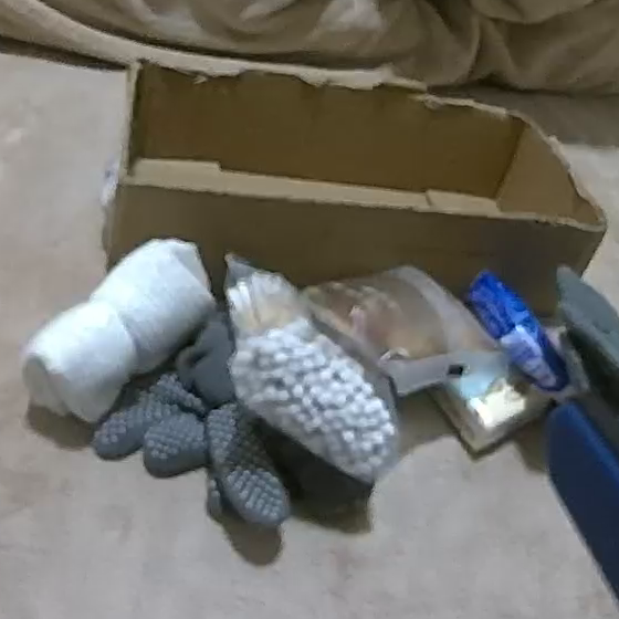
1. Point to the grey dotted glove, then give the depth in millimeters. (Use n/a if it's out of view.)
x=200, y=448, 259 mm
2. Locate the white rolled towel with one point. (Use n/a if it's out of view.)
x=116, y=337
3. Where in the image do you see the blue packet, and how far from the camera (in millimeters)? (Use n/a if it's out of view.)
x=514, y=323, 289 mm
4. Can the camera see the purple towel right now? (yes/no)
No.
